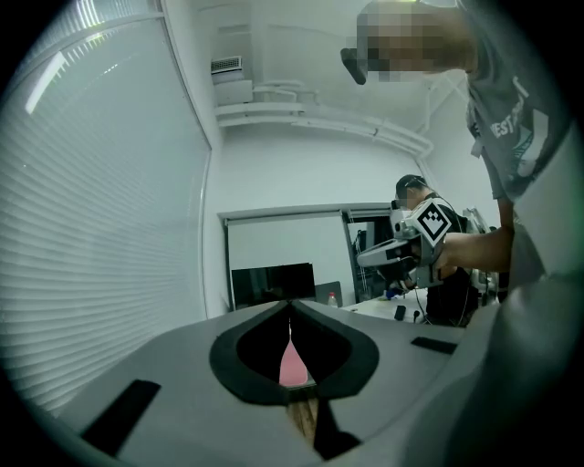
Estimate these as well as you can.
Which lies at the greater depth: pixel (235, 127) or pixel (209, 302)?
Pixel (235, 127)
Depth check: is pixel (303, 162) in front of pixel (186, 135) from the camera's point of view? Write 1 for yes and 0 for no.
0
Tell me the distance from the viewpoint to pixel (346, 227). Give it in m.
1.54 m
Estimate how far from the lens pixel (175, 173) is. Give it in m.
0.60 m
camera to pixel (257, 283) distance pls
Give it in m.
0.95 m
